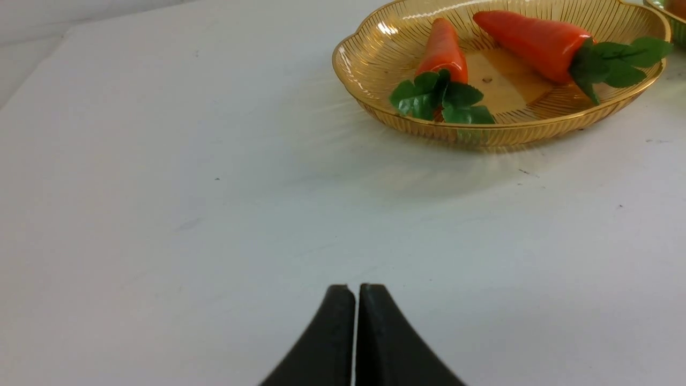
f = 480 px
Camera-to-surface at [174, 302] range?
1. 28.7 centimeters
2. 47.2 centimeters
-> 1.
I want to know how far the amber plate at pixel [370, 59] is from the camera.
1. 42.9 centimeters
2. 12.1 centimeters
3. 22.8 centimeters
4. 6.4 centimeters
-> 1.
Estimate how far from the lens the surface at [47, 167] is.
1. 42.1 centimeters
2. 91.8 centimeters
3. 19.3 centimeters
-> 1.
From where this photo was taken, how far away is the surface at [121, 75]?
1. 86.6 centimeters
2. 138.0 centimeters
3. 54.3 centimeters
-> 3.
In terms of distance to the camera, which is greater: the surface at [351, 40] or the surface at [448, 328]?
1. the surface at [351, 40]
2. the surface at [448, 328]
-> 1.
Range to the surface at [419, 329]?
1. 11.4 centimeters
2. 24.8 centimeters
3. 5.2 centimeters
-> 2.
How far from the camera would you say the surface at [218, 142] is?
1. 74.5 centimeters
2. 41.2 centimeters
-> 2.
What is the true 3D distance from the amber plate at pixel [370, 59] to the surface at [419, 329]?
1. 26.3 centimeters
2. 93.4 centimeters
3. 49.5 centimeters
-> 1.
